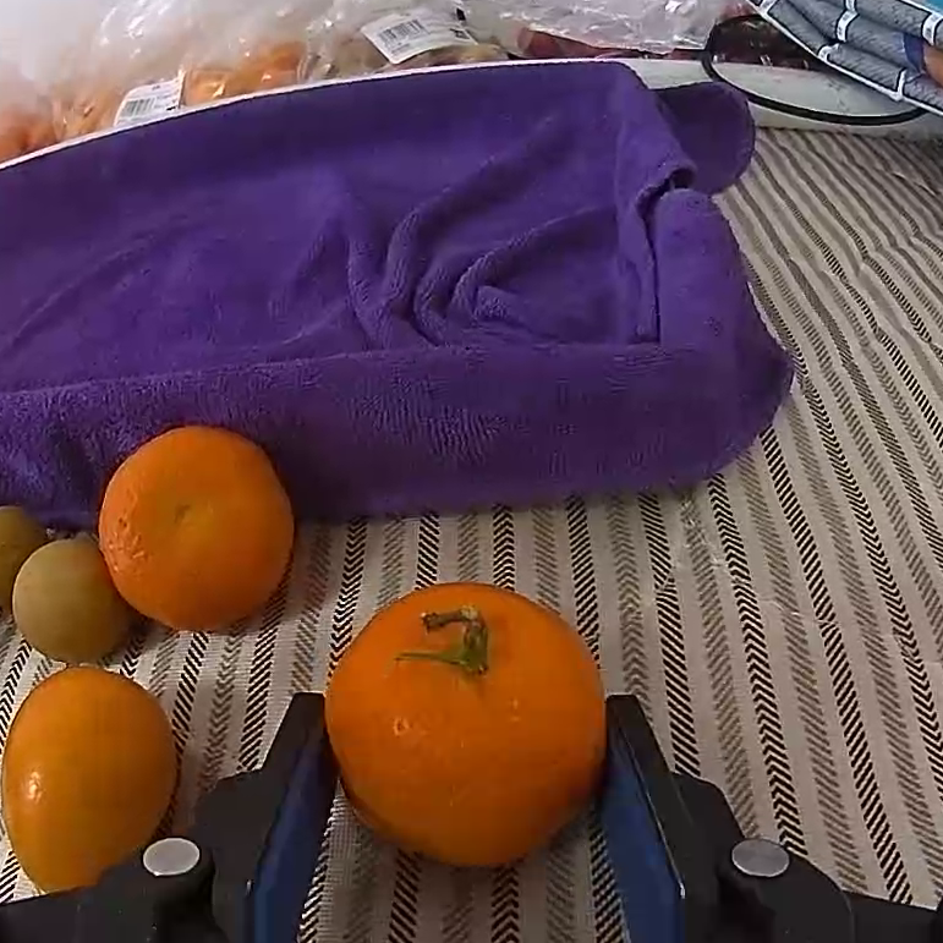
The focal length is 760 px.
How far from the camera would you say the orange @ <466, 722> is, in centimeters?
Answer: Estimated at 9.6 cm.
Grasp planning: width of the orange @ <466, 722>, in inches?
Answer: Just about 1.5 in.
